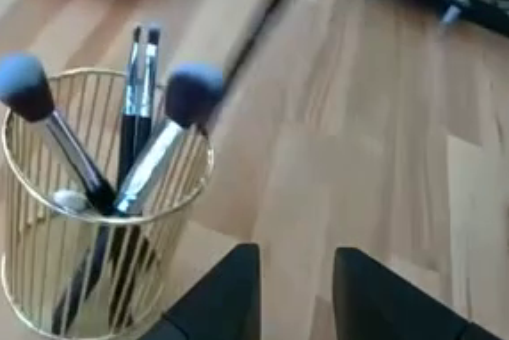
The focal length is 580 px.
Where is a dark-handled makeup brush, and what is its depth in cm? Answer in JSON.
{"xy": [20, 82], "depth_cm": 19.9}
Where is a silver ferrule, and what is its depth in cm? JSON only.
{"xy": [59, 134], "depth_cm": 21.8}
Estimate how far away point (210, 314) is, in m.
0.075
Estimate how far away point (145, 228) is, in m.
0.214
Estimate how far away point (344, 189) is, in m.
0.390
